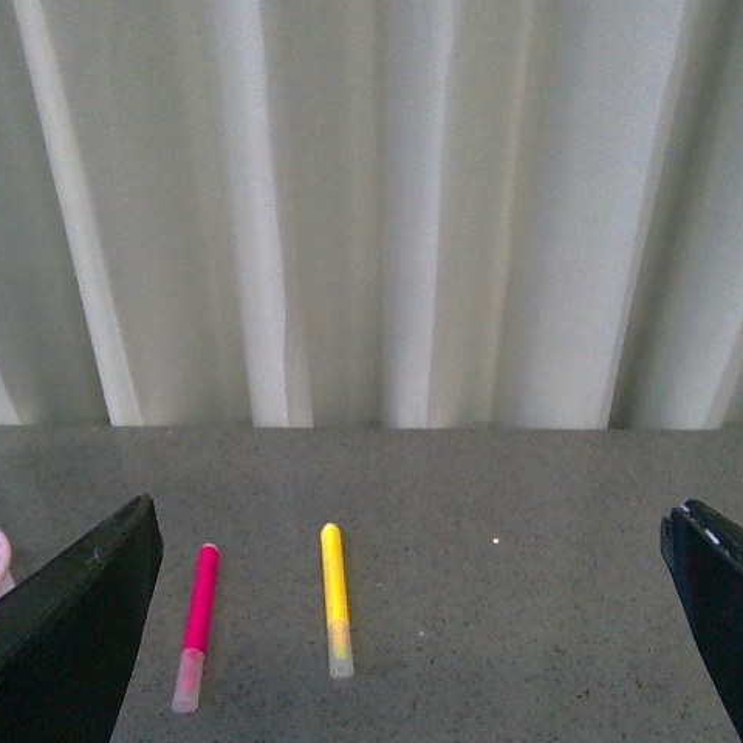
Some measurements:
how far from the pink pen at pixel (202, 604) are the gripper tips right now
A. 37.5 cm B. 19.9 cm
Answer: A. 37.5 cm
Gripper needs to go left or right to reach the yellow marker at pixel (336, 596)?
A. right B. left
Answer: B. left
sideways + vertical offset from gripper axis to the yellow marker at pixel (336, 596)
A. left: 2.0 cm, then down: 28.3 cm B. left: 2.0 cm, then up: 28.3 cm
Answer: A. left: 2.0 cm, then down: 28.3 cm
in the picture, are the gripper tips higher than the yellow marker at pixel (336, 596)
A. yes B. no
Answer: A. yes
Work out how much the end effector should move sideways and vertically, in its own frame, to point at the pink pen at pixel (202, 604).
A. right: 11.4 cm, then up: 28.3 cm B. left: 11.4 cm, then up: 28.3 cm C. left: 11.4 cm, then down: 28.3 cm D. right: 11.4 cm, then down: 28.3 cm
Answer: C. left: 11.4 cm, then down: 28.3 cm
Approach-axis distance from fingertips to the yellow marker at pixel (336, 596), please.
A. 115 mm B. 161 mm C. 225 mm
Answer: C. 225 mm
